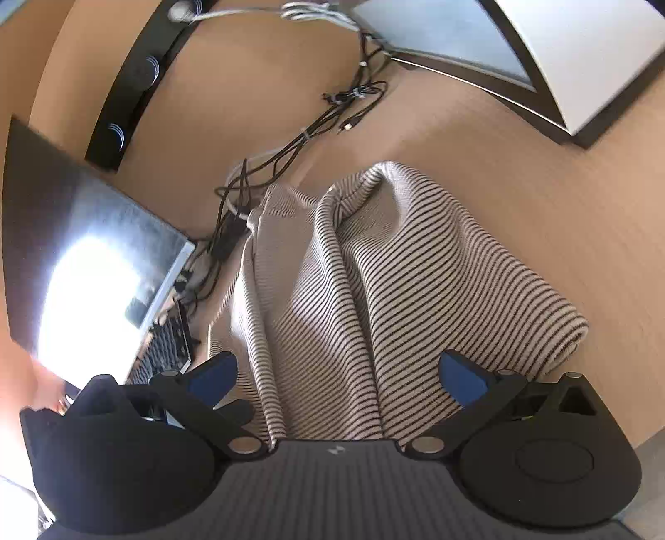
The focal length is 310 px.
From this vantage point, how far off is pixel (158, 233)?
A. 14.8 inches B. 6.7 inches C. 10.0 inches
A
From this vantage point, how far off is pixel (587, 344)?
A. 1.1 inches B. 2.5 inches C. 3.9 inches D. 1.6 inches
C
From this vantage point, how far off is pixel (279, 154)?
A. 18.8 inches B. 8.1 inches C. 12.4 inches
A
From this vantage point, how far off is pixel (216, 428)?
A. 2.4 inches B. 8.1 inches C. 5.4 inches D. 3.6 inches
A
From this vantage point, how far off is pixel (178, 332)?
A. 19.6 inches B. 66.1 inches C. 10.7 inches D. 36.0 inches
A
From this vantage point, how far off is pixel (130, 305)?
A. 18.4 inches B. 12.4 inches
A
